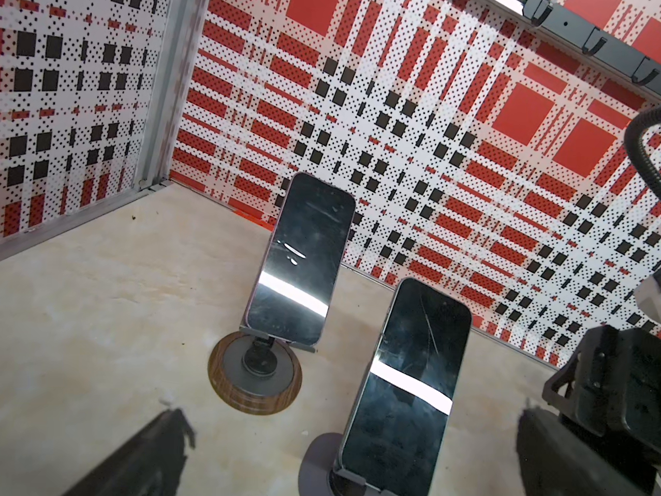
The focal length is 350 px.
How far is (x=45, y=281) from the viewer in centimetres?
35.1

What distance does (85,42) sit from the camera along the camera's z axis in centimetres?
41.0

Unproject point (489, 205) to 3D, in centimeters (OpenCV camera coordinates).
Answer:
(28.5, -7.1, 60.4)

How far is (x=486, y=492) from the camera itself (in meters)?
0.360

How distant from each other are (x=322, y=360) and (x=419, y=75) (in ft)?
1.379

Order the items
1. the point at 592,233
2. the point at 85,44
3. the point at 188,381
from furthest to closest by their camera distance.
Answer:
the point at 592,233, the point at 85,44, the point at 188,381

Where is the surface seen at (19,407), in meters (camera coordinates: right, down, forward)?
(-0.215, 0.103, 0.262)

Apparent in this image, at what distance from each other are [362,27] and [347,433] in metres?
0.509

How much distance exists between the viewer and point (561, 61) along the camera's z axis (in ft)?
1.610

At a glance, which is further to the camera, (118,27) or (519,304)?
(519,304)

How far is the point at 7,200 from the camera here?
0.417m

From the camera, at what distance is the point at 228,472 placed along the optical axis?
280 millimetres

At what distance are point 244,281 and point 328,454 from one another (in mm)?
228

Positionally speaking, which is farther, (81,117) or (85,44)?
(81,117)

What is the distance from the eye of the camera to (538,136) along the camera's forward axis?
1.777ft

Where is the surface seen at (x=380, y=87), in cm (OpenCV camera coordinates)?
(8.2, -24.3, 54.9)

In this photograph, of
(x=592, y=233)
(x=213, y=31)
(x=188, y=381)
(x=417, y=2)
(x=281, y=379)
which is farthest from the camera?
(x=592, y=233)

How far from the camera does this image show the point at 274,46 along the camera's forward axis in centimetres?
54.6

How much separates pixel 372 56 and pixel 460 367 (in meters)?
0.446

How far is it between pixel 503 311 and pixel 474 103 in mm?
384

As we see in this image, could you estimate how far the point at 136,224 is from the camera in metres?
0.476

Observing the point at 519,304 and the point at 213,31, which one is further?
the point at 519,304

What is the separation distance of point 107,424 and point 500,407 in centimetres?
46.0
